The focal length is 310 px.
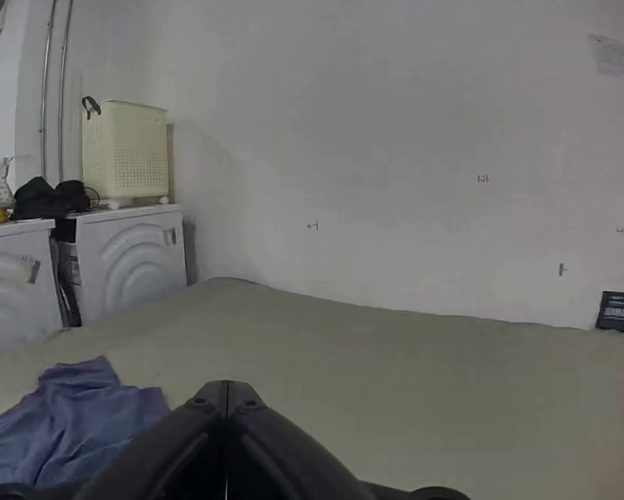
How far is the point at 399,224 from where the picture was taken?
3.659 ft

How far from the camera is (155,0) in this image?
1.307 meters

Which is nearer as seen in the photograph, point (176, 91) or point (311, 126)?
point (311, 126)

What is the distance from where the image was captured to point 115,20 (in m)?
1.446

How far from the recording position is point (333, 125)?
1.139 meters

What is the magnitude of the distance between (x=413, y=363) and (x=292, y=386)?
1.003ft

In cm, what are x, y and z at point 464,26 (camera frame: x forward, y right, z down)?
(88.3, 61.8, -78.7)

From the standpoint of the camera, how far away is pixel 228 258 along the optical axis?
1413 millimetres

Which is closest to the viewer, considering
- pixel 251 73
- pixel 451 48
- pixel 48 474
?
pixel 48 474

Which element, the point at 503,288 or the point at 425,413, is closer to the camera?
the point at 425,413

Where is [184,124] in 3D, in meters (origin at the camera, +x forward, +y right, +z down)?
(1.386, -0.614, -0.646)

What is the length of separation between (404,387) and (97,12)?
2.632 m

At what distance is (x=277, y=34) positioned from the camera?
3.720 ft

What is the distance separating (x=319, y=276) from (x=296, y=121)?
63.1 centimetres

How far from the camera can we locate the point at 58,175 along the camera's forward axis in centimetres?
135.9

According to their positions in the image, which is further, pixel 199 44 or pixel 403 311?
pixel 199 44

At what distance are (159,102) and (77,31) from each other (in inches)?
36.45

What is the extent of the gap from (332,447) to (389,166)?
92.8 centimetres

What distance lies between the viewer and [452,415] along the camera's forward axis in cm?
50.7

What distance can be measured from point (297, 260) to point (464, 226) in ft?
2.179

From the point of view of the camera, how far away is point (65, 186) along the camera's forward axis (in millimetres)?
1023

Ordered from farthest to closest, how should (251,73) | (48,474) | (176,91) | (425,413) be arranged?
(176,91) → (251,73) → (425,413) → (48,474)

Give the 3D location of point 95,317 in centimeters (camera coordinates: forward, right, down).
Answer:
(89.8, -76.2, 25.1)
